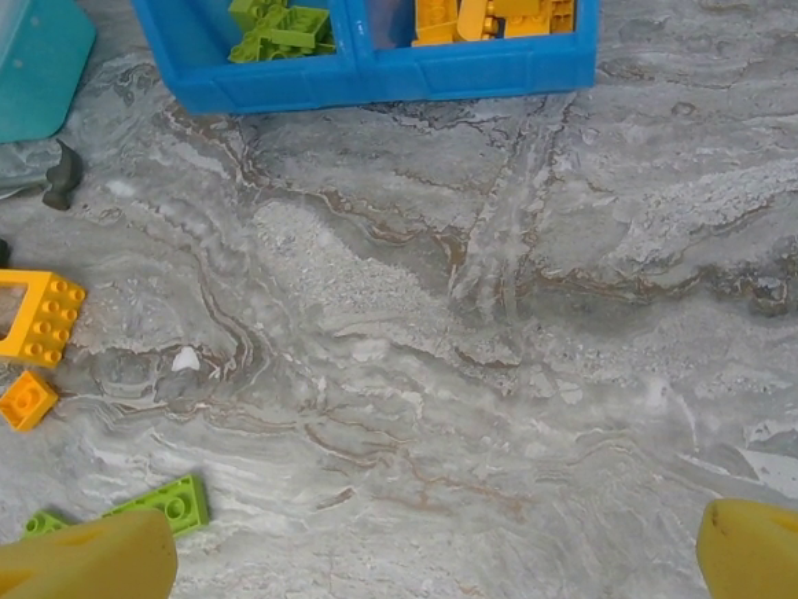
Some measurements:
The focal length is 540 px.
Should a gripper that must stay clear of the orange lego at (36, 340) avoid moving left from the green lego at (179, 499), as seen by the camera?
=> yes
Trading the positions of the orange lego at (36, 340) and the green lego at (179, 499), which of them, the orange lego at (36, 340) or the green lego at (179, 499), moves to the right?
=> the orange lego
